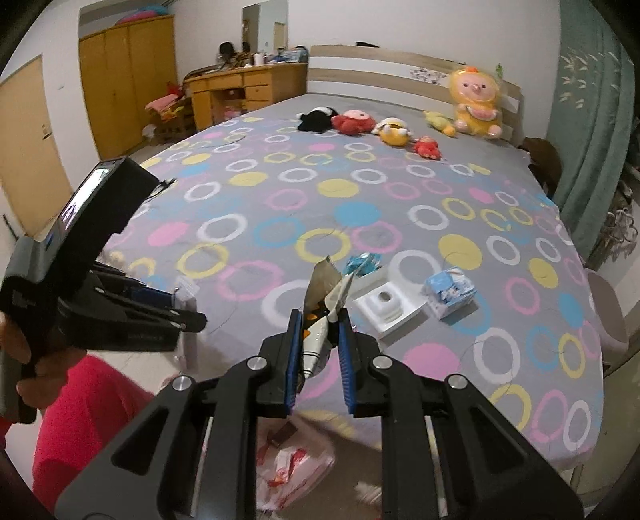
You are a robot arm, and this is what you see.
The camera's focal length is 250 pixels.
Tell me if the point at (177, 91) is nearer to the camera than 5 m. -> yep
Tell me if the point at (165, 129) is nearer to the camera than 0.91 m. -> nope
Tell me if the point at (226, 364) is nearer to the camera than 0.5 m. -> yep
Tell me if the point at (349, 259) is nearer to the camera than 0.22 m. -> nope
Tell me if the point at (124, 217) is nearer to the camera than 0.08 m. -> nope
Tell me if the point at (205, 123) is nearer to the camera than 4 m. -> yep
